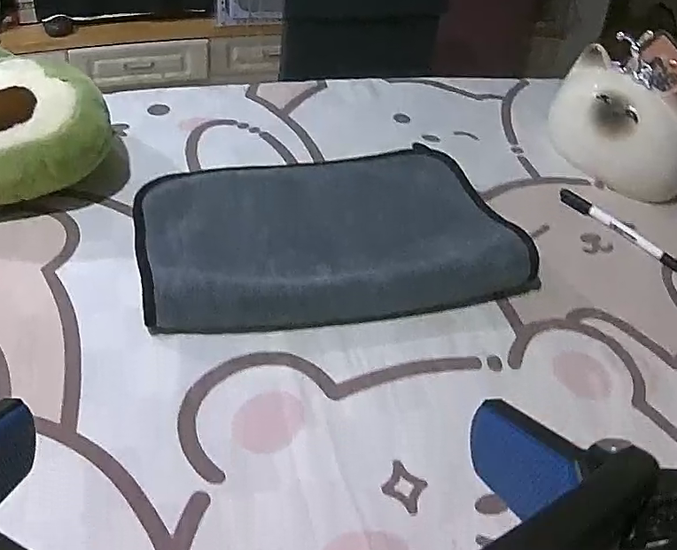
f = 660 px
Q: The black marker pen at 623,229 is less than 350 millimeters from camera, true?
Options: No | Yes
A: No
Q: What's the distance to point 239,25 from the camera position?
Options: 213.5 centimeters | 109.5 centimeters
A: 213.5 centimeters
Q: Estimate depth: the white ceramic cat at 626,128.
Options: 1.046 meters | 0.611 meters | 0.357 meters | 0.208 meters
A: 0.611 meters
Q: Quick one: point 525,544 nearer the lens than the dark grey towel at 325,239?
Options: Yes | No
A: Yes
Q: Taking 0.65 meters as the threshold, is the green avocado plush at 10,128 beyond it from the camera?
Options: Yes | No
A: No
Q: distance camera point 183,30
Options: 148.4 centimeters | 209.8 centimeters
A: 209.8 centimeters
